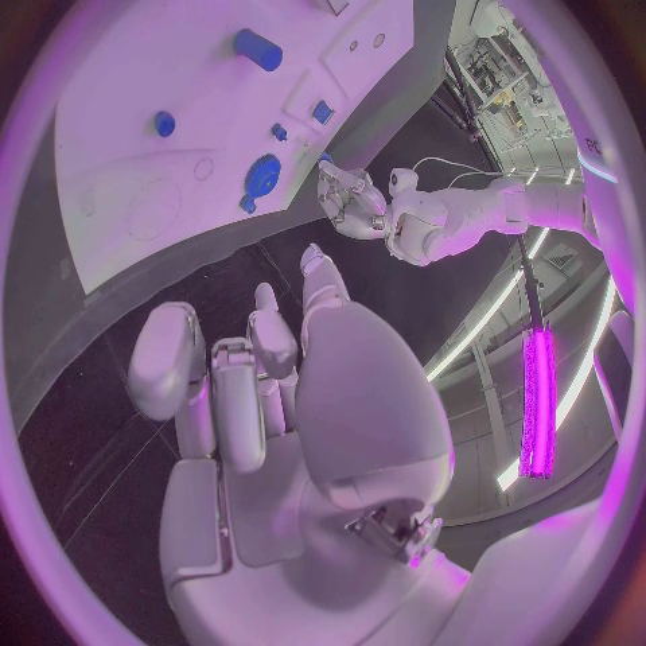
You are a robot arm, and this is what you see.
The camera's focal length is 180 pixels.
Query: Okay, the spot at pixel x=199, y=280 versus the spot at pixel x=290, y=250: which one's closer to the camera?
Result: The spot at pixel x=199, y=280.
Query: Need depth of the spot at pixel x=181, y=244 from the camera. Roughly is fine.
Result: Looks like 8 in.
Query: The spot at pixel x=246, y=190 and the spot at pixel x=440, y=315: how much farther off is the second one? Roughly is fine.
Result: 33 in more distance.
